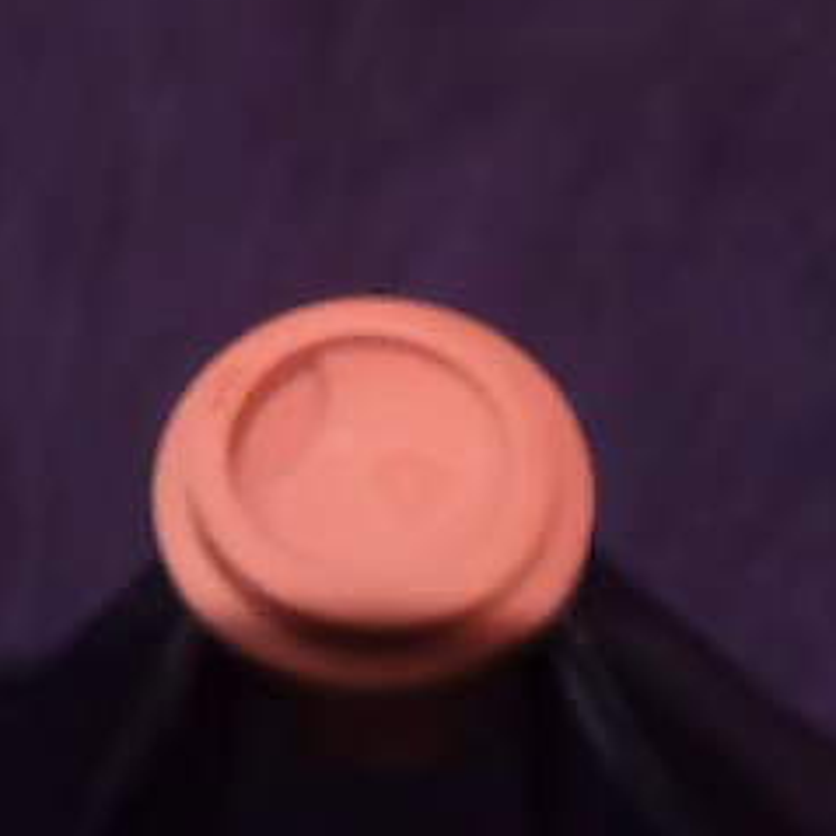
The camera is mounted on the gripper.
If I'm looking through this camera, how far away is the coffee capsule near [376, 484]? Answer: 3.7 inches
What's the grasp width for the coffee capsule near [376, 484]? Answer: 1.1 inches
